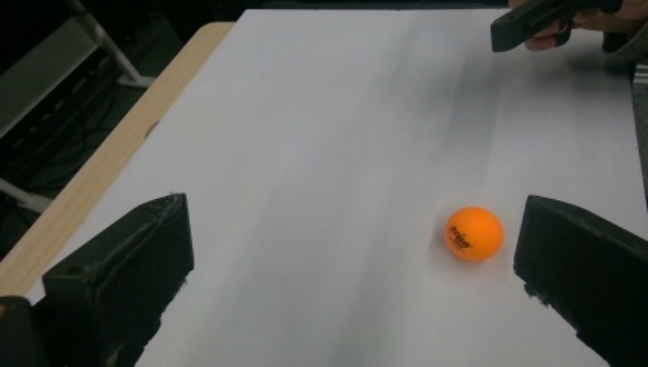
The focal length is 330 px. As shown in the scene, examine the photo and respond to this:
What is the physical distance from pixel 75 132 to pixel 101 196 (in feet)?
5.157

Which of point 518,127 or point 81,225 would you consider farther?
point 81,225

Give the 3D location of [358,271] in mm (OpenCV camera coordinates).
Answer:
(28, 72, 272)

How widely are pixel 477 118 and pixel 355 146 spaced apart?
0.124m

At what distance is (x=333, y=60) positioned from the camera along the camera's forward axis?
424 millimetres

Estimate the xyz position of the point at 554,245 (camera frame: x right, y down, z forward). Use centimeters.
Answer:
(5.3, 1.4, 7.6)

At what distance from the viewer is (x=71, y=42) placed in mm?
1462

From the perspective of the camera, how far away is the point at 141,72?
69.94 inches

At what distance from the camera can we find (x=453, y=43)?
395mm

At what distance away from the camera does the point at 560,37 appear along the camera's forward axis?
0.894ft

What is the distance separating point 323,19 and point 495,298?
42.1cm

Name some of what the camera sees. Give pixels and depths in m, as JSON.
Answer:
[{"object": "ball", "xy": [473, 234], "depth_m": 0.230}]

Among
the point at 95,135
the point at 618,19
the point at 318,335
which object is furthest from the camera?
the point at 95,135

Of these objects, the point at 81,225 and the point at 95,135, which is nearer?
the point at 81,225

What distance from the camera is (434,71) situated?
37.7 centimetres

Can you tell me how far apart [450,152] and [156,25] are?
7.466 feet

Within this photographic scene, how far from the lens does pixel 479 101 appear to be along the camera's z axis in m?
0.340

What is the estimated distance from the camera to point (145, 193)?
366 millimetres
